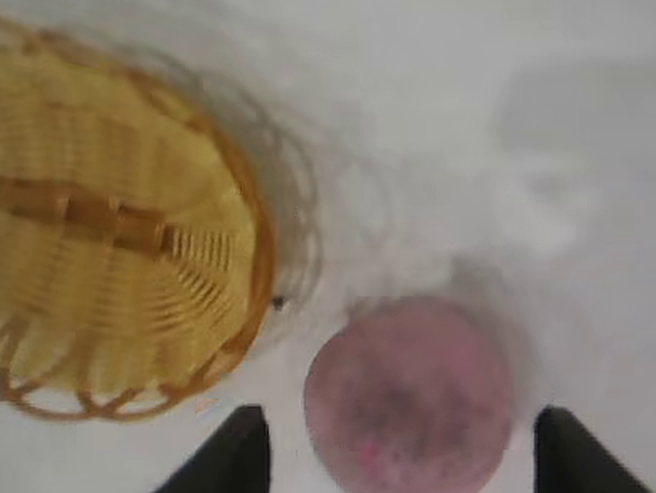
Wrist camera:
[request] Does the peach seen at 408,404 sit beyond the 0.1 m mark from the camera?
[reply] yes
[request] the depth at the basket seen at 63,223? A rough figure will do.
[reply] 0.29 m
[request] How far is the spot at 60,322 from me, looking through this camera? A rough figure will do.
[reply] 0.28 m
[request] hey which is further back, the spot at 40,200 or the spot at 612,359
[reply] the spot at 40,200
